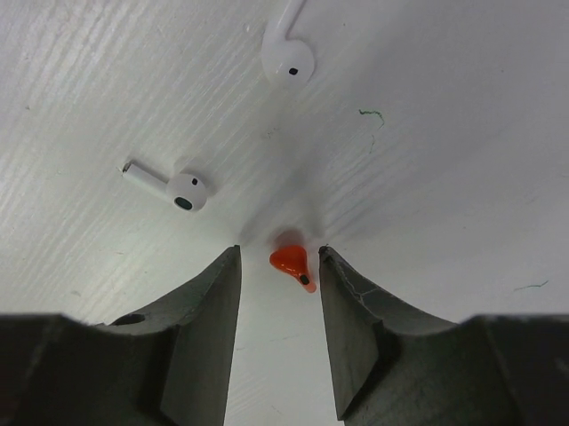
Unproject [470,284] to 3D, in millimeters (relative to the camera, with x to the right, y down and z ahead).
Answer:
(96, 36, 178)

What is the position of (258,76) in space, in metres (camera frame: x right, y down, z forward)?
(-0.009, -0.046, 0.116)

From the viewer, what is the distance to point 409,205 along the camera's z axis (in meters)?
0.148

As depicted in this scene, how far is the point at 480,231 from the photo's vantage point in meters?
0.158

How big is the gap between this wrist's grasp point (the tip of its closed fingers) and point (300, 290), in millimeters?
34

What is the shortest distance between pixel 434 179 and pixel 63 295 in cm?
17.9

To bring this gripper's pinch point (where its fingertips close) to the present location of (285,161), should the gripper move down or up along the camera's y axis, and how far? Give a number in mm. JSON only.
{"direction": "up", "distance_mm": 37}

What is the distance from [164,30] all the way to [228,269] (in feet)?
0.257

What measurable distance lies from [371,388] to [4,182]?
14.8 centimetres

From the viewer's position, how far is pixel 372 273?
17.0 cm

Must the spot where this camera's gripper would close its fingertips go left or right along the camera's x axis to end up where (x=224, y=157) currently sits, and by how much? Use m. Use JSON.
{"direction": "left", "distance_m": 0.021}

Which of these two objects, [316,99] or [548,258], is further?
[548,258]

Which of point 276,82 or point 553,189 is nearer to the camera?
point 276,82

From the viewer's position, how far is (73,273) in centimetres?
16.0

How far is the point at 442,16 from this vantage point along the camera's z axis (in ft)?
0.355

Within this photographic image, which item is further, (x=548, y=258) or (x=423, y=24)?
(x=548, y=258)

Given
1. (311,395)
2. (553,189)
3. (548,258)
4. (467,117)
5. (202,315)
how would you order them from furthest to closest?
(311,395) → (548,258) → (553,189) → (467,117) → (202,315)

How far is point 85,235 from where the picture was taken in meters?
0.149

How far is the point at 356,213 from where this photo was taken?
0.490 feet

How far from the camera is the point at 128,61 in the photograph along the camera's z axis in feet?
0.364

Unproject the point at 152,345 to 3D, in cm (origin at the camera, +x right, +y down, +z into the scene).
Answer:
(-1.9, 1.9, 4.9)

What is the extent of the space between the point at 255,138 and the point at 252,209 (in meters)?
0.031

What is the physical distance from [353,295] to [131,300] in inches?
4.97

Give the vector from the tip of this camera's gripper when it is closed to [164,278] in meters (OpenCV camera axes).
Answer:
(-0.055, 0.014, 0.015)

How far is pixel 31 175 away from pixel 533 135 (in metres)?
0.194

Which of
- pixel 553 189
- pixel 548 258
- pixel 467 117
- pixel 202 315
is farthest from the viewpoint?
pixel 548 258

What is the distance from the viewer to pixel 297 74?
0.107 metres
